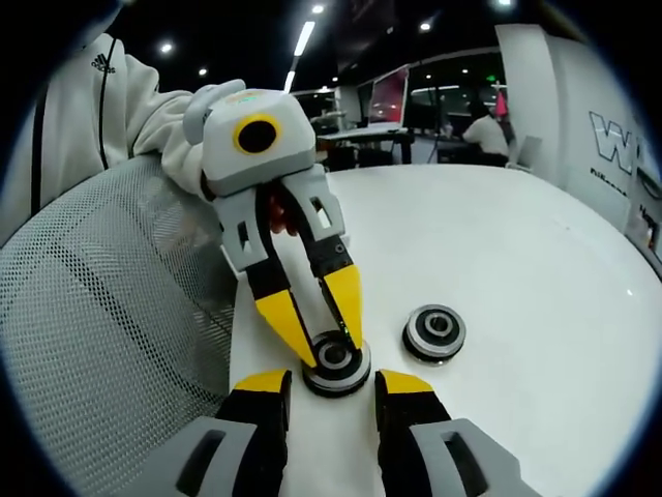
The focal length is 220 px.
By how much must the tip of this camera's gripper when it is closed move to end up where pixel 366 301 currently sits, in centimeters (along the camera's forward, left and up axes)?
(5.5, -2.3, 2.8)

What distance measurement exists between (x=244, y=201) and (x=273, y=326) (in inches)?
3.37

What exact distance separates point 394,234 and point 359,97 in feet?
16.583

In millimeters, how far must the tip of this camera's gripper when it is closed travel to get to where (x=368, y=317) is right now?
50

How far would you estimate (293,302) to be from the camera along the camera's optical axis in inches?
4.68

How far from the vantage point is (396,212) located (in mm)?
320

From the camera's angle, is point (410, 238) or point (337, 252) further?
point (410, 238)

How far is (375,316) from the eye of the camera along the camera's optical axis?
166mm

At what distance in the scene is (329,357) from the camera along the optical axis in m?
0.119

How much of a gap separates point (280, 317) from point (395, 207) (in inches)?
11.15

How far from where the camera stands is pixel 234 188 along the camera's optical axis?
134mm

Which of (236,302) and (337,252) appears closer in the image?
(337,252)

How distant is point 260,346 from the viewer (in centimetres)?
15.1

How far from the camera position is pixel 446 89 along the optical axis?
8.051 ft

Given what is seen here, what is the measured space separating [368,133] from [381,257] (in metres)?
0.527

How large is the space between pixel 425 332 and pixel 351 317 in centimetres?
5.1

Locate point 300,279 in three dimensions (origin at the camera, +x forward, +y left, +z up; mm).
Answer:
(213, 34, -18)

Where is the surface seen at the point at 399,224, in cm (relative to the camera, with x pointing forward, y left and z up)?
(28.9, -8.9, 5.1)

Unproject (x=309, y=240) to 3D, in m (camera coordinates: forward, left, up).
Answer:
(0.133, 0.015, 0.012)

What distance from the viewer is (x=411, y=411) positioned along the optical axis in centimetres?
6.3

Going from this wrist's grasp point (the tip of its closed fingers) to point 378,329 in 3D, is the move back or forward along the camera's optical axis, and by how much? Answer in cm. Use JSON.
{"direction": "forward", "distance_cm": 3.0}

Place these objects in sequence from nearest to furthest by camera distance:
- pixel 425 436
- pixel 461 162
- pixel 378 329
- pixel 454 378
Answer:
pixel 425 436, pixel 454 378, pixel 378 329, pixel 461 162

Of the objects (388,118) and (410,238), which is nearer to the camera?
(410,238)

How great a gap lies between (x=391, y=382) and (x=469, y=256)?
189 millimetres

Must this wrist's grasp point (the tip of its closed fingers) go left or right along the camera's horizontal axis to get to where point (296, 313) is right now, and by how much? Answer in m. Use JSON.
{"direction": "left", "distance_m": 0.025}

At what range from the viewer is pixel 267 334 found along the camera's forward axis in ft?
0.524

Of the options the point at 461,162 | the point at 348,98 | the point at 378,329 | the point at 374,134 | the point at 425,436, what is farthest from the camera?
the point at 348,98
